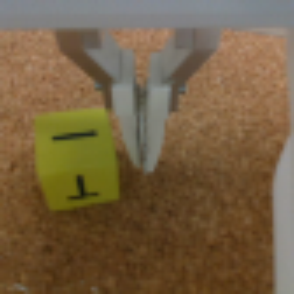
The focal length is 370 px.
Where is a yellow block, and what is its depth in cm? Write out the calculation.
Location: (78, 155)
Edges: (36, 159), (117, 159)
Size in the image = 117 - 36 = 81 px
Real size ≈ 3.4 cm
Depth = focal length × real size / size in the image = 370 × 3.4 / 81 = 15.5 cm
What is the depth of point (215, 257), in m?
0.166
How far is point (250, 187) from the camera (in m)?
0.187
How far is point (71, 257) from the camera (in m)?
0.164
